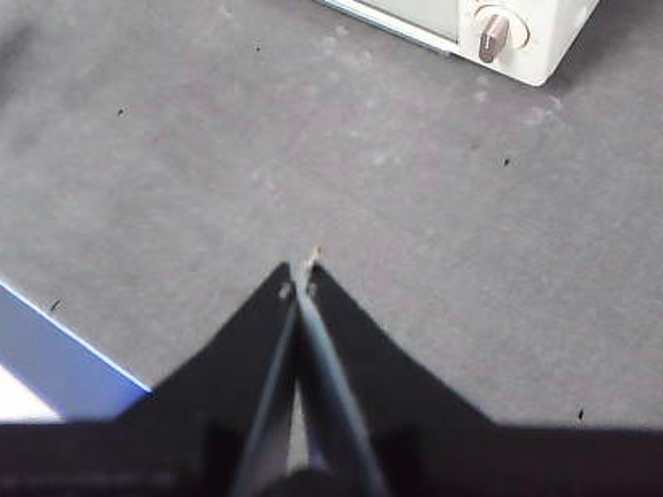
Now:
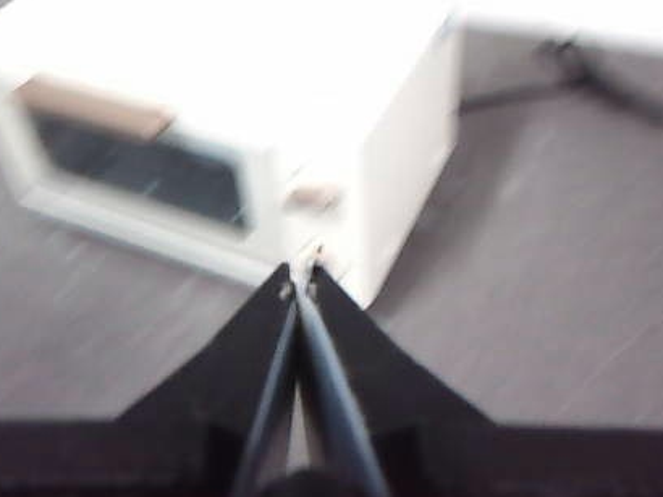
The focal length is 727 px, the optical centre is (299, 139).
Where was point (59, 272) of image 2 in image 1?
[200, 9]
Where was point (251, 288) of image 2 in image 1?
[407, 43]
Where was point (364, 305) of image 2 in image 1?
[542, 75]
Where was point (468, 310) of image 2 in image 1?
out of view
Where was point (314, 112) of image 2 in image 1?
out of view
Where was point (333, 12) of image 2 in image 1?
out of view
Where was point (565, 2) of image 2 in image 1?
out of view
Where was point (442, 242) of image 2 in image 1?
[644, 1]
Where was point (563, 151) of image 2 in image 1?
out of view
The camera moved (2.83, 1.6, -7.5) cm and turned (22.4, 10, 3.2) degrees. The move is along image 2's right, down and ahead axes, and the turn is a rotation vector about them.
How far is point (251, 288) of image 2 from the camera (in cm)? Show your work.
Match in image 1: (407, 43)
Lens distortion: small
Without the rotation = (407, 43) rotated by (-22.4, -10, -3.2) degrees = (281, 330)
Shift in y = 330 − 288 = 42 px
Pixels from centre = 330 − 139 = 191 px
Depth = (focal length × move down − pixels from centre × move ahead) ÷ shift = (727 × 1.6 − 191 × (-7.5)) ÷ 42 = (1163.2 − (-1432.5)) ÷ 42 = 2595.7 ÷ 42 = 61.8 cm
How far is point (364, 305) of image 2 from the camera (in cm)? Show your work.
Match in image 1: (542, 75)
Lens distortion: small
Without the rotation = (542, 75) rotated by (-22.4, -10, -3.2) degrees = (417, 353)
Shift in x = 417 − 364 = 53 px
Pixels from centre = 417 − 299 = 118 px
Depth = (focal length × move right − pixels from centre × move ahead) ÷ shift = (727 × 2.83 − 118 × (-7.5)) ÷ 53 = (2057.41 − (-885)) ÷ 53 = 2942.41 ÷ 53 = 55.5 cm
